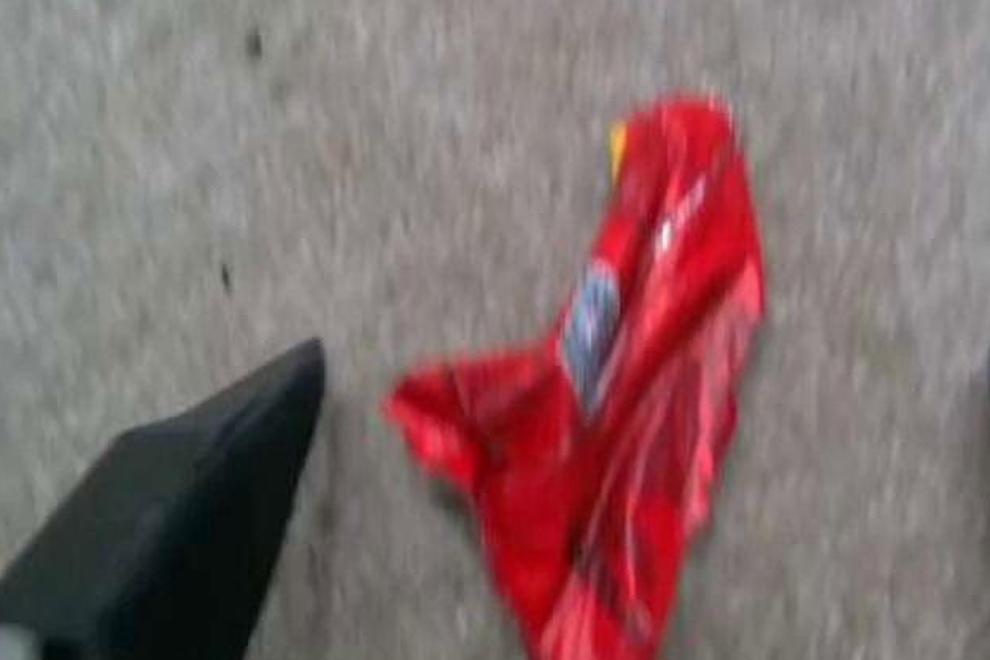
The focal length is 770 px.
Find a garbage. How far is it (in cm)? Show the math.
Position in the image: (583, 438)
Edges: (429, 365), (717, 472)
Apparent size = √((717 − 429)² + (472 − 365)²) = 307 px
Real size ≈ 4.5 cm
Distance = focal length × real size ÷ apparent size = 770 × 4.5 ÷ 307 = 11.3 cm
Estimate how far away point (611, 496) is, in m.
0.116
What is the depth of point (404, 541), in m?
0.122
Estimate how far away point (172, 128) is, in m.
0.136
